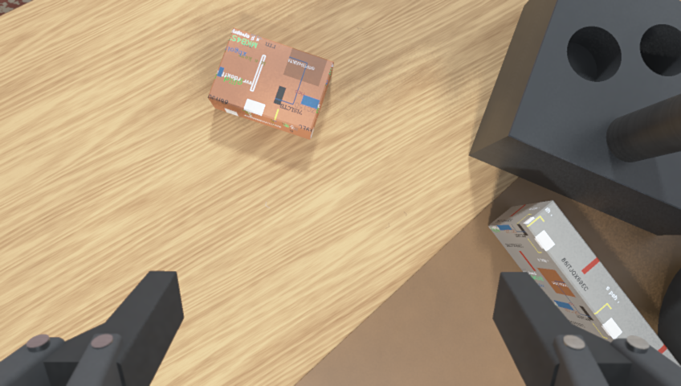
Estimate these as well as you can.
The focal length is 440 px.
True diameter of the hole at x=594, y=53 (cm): 2.9
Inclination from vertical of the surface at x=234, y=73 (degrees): 90
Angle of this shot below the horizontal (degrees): 82
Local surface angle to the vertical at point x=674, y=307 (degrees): 7
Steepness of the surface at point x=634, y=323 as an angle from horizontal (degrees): 0
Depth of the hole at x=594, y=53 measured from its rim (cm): 1.9
